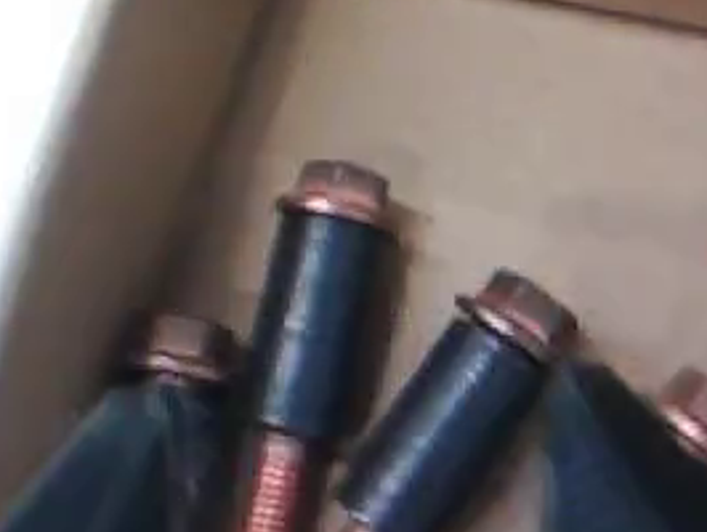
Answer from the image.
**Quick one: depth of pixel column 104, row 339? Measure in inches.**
8.0 in

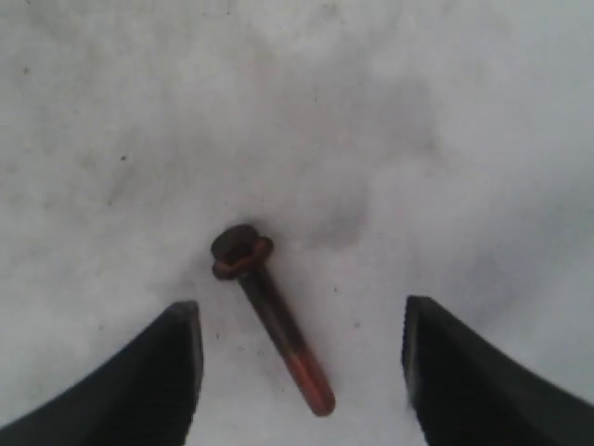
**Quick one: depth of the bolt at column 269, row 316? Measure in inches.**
5.8 in

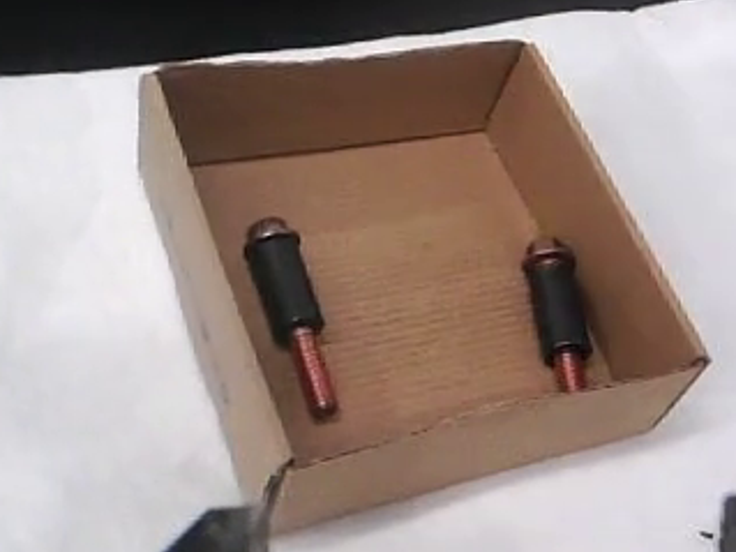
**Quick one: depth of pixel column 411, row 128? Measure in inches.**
18.2 in

